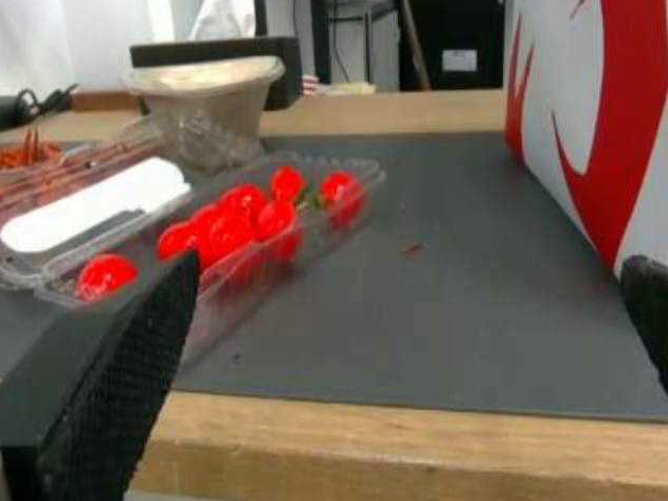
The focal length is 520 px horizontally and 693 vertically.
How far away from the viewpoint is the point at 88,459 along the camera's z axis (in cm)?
8.2

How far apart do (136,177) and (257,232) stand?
0.14m

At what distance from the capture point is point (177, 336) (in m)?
0.12

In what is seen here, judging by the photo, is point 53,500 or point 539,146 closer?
point 53,500

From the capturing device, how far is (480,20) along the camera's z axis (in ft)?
8.59

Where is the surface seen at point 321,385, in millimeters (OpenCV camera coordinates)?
(-5, 45, 228)

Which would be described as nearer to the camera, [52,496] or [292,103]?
[52,496]

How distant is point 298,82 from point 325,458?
678 mm

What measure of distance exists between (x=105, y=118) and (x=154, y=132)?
42.7cm

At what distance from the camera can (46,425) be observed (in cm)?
7.4

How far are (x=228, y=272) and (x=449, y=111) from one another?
0.47 metres

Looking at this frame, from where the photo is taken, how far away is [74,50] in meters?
0.88

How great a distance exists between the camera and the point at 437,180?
0.44 metres

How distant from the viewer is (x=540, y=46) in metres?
0.35

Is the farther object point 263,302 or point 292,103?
point 292,103

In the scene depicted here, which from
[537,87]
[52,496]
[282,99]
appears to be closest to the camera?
[52,496]

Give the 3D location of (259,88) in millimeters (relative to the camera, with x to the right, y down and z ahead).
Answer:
(-67, -111, 472)

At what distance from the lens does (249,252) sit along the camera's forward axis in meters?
0.27

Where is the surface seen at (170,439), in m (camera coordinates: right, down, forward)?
(-0.066, 0.058, 0.213)

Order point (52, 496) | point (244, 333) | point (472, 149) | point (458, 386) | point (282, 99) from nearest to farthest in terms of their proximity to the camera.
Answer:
point (52, 496) → point (458, 386) → point (244, 333) → point (472, 149) → point (282, 99)

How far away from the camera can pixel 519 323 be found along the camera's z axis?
24.8 centimetres

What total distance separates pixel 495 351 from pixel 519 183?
21.3 cm

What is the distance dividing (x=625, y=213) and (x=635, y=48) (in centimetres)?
6.0
